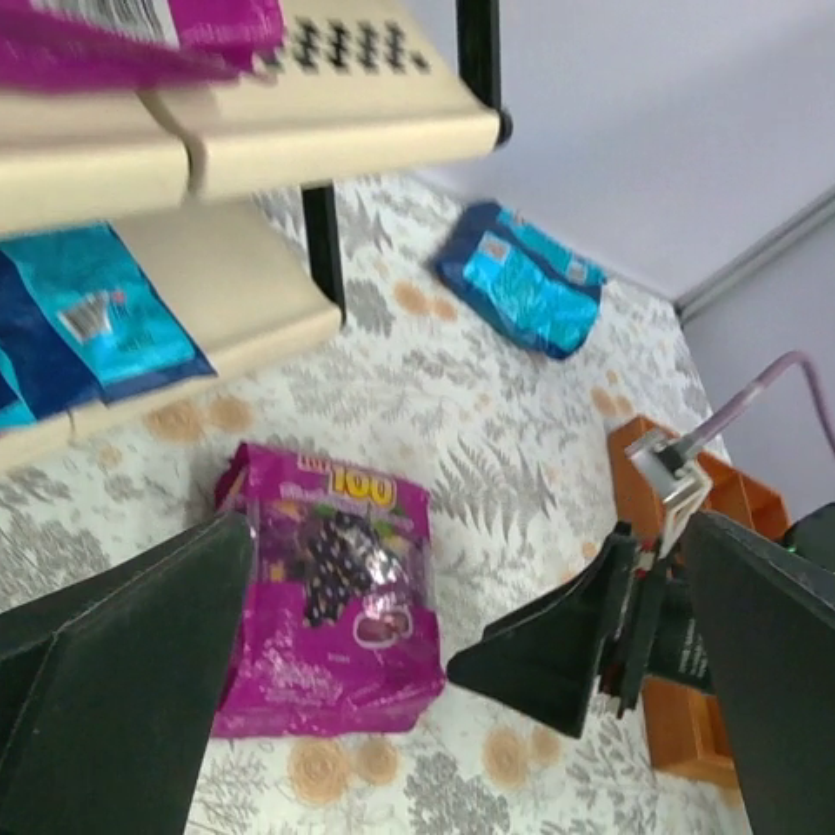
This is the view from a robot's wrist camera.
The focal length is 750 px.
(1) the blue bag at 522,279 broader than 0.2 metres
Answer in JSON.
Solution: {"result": false}
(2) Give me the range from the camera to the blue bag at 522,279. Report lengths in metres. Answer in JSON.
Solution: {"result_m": 0.785}
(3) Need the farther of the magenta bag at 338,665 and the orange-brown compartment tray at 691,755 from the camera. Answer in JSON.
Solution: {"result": "orange-brown compartment tray"}
